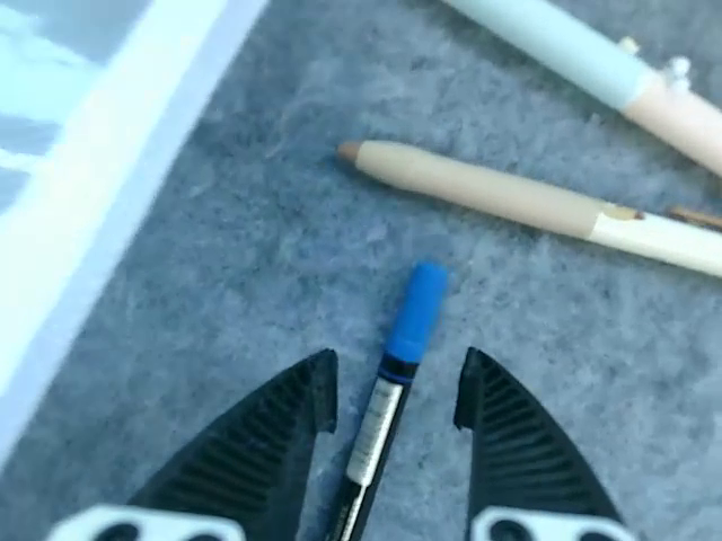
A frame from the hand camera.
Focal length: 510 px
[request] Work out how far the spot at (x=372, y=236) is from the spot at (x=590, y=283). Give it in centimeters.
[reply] The segment joining the spot at (x=372, y=236) and the spot at (x=590, y=283) has a length of 6.1cm.
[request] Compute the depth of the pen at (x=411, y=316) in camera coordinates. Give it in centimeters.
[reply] The distance from the camera to the pen at (x=411, y=316) is 13.3cm.
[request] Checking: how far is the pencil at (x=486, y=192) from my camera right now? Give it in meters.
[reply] The pencil at (x=486, y=192) lies at roughly 0.131m from the camera.
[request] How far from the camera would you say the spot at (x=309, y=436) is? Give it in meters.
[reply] The spot at (x=309, y=436) appears at a camera distance of 0.109m.
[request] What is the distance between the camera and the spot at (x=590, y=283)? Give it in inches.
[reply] The camera sees the spot at (x=590, y=283) at a depth of 5.5in.
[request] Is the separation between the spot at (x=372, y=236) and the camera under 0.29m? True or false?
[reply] true
